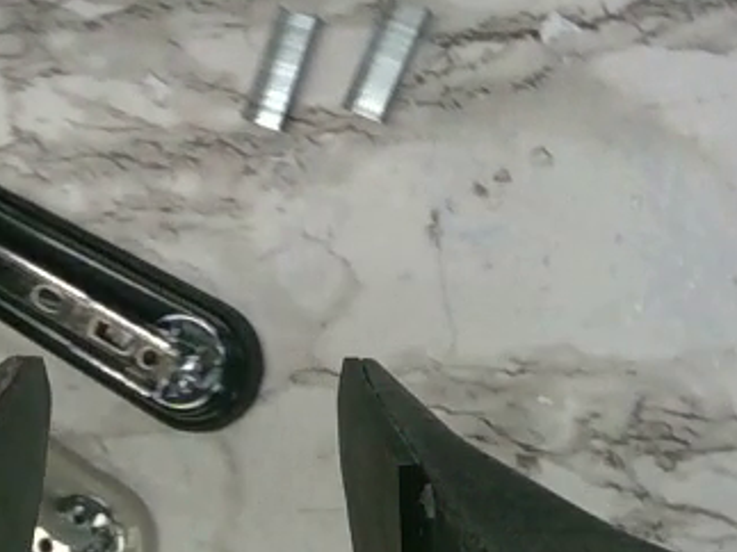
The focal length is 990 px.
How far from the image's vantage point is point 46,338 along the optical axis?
30.6 cm

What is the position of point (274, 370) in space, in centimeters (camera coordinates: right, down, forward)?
(-3.0, 2.9, 30.4)

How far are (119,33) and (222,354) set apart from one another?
111 millimetres

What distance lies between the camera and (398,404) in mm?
122

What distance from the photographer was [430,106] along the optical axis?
296mm

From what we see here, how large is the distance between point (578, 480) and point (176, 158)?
15.3 cm

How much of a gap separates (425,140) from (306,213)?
0.042m

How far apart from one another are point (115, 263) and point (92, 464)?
6.7 centimetres

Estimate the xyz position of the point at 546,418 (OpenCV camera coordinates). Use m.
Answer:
(0.049, 0.040, 0.291)

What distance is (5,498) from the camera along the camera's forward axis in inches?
4.46

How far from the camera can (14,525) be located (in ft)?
0.391

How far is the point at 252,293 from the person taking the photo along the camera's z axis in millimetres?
306

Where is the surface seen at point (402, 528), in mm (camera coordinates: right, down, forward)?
(3, 24, 96)

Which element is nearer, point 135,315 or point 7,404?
point 7,404

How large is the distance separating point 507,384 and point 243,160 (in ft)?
0.341

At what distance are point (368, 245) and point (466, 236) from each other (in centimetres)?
2.9

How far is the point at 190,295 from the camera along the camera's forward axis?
30.1 cm

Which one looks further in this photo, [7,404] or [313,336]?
[313,336]

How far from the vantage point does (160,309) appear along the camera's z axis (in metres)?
0.295

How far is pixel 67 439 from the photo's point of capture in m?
0.317
